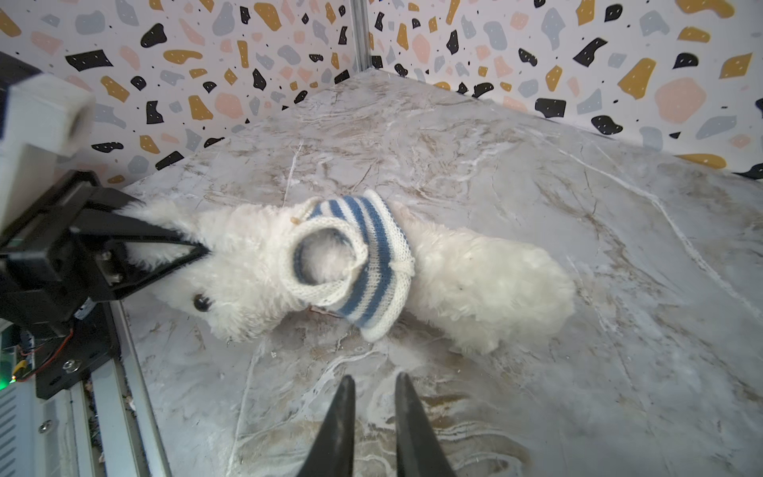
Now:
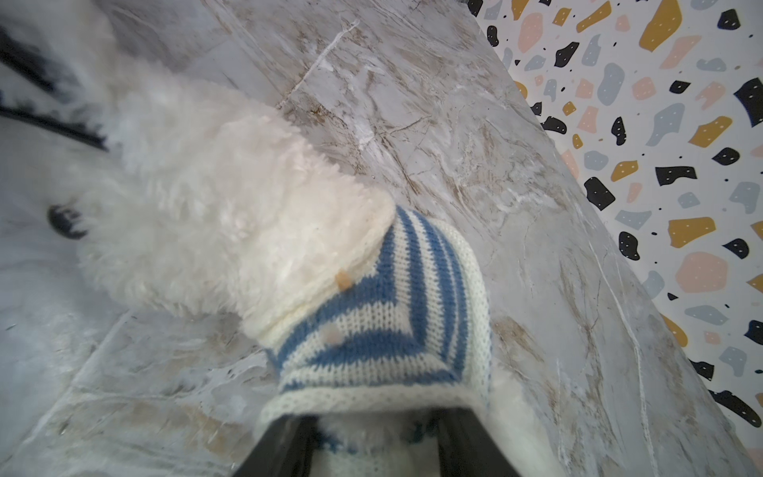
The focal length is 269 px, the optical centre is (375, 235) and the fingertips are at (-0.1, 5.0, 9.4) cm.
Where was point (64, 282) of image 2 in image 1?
[211, 388]
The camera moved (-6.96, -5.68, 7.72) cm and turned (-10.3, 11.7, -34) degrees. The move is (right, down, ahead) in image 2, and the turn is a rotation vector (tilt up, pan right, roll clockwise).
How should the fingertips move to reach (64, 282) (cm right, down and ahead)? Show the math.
Same point in image 1: (211, 388)
Lens distortion: small, but non-square pixels can throw off triangulation
Estimated depth ≈ 15.5 cm
Right of the camera = (x − centre x) × depth ÷ focal length = (64 − 375) × 15.5 ÷ 269 = -17.9 cm
Down from the camera = (y − centre y) × depth ÷ focal length = (282 − 235) × 15.5 ÷ 269 = 2.7 cm
Offset = (right, down, depth) − fingertips = (-17.9, 2.7, 15.5) − (-0.1, 5.0, 9.4) = (-17.8, -2.3, 6.1) cm
Would closing now pinch that exact spot? no
